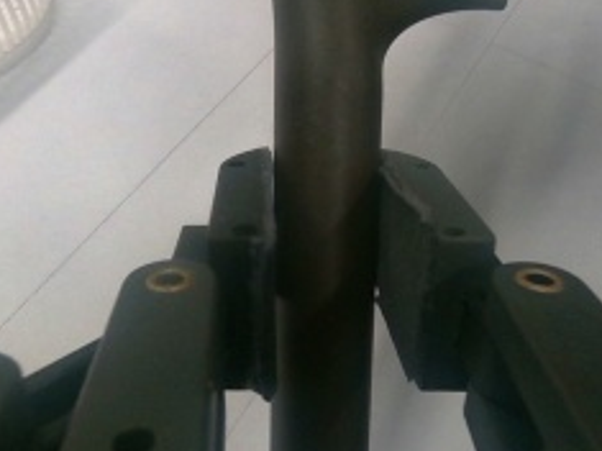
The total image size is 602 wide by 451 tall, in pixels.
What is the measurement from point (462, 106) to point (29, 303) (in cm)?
21.2

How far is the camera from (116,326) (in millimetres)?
67

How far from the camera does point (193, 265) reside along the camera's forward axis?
0.08 m

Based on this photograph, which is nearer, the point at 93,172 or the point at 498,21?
the point at 93,172

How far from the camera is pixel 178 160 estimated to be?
0.24 m

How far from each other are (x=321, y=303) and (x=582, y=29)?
28.6cm

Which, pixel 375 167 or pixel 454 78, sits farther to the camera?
pixel 454 78

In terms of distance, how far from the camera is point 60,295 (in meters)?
0.21

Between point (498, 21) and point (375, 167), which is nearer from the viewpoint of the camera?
point (375, 167)

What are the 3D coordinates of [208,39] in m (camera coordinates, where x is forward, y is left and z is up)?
(0.287, 0.047, 0.095)

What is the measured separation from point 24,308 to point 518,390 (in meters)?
0.19

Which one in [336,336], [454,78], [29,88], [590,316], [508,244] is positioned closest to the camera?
[590,316]

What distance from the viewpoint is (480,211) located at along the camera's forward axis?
0.792 feet

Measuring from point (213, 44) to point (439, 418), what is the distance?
207 mm

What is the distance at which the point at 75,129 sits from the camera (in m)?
0.25

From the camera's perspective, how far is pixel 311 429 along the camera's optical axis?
0.10 m

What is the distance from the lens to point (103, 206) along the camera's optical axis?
0.23m

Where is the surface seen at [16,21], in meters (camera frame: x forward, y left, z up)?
(0.262, 0.135, 0.096)

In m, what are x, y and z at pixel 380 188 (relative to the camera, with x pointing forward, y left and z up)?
(0.106, -0.015, 0.007)

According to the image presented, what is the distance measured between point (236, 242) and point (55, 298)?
15.1 centimetres

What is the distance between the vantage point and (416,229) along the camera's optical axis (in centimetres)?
8.9

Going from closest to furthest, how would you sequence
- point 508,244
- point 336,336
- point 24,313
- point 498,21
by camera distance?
1. point 336,336
2. point 24,313
3. point 508,244
4. point 498,21

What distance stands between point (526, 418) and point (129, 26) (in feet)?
0.92
